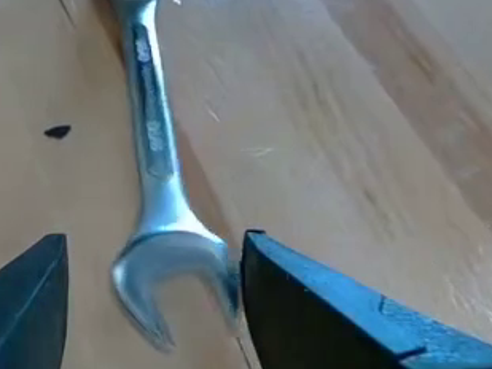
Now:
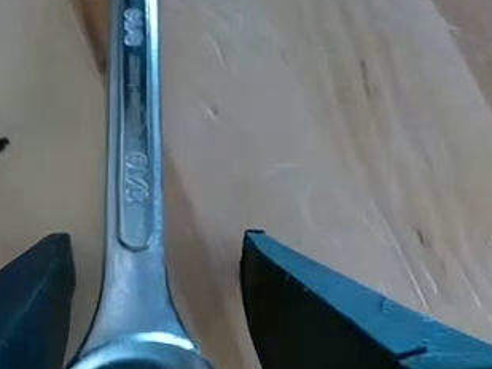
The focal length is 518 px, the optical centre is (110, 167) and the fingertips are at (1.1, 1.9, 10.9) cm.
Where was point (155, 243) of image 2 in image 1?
[174, 176]
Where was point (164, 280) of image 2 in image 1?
[183, 196]
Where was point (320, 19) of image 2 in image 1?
[282, 57]
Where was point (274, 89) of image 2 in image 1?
[255, 99]
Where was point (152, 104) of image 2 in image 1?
[161, 95]
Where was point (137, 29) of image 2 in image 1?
[145, 52]
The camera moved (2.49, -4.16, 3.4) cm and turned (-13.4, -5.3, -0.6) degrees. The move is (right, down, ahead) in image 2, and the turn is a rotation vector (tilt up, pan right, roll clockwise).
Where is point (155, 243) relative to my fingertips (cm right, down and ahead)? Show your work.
In image 1: (174, 176)
Lens distortion: small
Without the rotation = (174, 176) rotated by (13.4, 5.3, 0.6) degrees = (226, 53)
Disparity in y = 53 - 243 = -190 px
Pixels from centre = 53 - 167 = -114 px
Depth = (focal length × move down - pixels from centre × move ahead) / disparity = (518 × (-4.16) - (-114) × 3.4) / (-190) = (-2154.88 - (-387.6)) / (-190) = -1767.28 / (-190) = 9.3 cm
Right of the camera = (x - centre x) × depth / focal length = (155 - 110) × 9.3 / 518 = 0.8 cm
Down from the camera = (y - centre y) × depth / focal length = (243 - 167) × 9.3 / 518 = 1.4 cm
From the fingertips = (right, down, depth) - fingertips = (0.8, 1.4, 9.3) - (1.1, 1.9, 10.9) = (-0.3, -0.5, -1.6) cm
Between the fingers? maybe
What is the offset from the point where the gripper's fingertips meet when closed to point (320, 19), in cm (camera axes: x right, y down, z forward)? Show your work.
In image 1: (282, 57)
Lens distortion: small
Without the rotation = (282, 57) rotated by (13.4, 5.3, 0.6) degrees = (357, -84)
Disparity in y = -84 - 19 = -103 px
Pixels from centre = -84 - 167 = -251 px
Depth = (focal length × move down - pixels from centre × move ahead) / disparity = (518 × (-4.16) - (-251) × 3.4) / (-103) = (-2154.88 - (-853.4)) / (-103) = -1301.48 / (-103) = 12.6 cm
Right of the camera = (x - centre x) × depth / focal length = (320 - 110) × 12.6 / 518 = 5.1 cm
Down from the camera = (y - centre y) × depth / focal length = (19 - 167) × 12.6 / 518 = -3.6 cm
From the fingertips = (right, down, depth) - fingertips = (5.1, -3.6, 12.6) - (1.1, 1.9, 10.9) = (4.0, -5.5, 1.7) cm
Between the fingers? no
